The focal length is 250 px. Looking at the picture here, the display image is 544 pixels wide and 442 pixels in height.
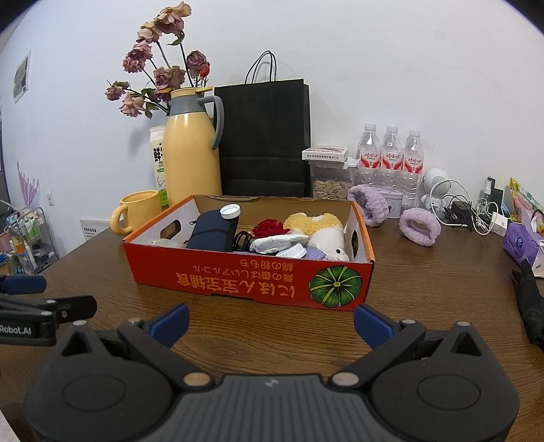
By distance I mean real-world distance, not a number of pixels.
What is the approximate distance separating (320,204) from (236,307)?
25.8 centimetres

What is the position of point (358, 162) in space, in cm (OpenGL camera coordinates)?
(20.5, 19.9, -55.7)

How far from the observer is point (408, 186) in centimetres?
60.2

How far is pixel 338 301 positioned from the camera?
28.1cm

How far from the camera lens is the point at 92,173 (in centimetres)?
94.8

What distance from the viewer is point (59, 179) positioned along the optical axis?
1041 millimetres

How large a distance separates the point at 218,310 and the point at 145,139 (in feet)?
2.651

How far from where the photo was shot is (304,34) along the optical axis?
0.523m

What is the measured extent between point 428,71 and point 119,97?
36.27 inches

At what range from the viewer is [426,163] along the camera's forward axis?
1.965ft

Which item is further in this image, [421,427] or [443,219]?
[443,219]

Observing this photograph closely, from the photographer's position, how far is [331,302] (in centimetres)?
28.3

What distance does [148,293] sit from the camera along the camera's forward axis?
32.2 cm

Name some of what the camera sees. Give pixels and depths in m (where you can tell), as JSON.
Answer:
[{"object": "purple tissue pack", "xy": [520, 243]}, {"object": "dark blue pouch", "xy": [213, 231], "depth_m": 0.351}, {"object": "yellow thermos", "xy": [192, 150], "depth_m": 0.512}, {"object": "plush toy", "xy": [324, 232], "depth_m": 0.373}, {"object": "black paper bag", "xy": [265, 136], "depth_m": 0.596}, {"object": "white bottle cap", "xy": [230, 212], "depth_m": 0.367}]

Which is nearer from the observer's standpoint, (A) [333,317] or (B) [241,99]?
(A) [333,317]

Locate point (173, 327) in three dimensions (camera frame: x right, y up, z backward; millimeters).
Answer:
(-46, -39, -108)

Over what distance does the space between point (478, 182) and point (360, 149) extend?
0.402 m

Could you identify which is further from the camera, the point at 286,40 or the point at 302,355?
the point at 286,40
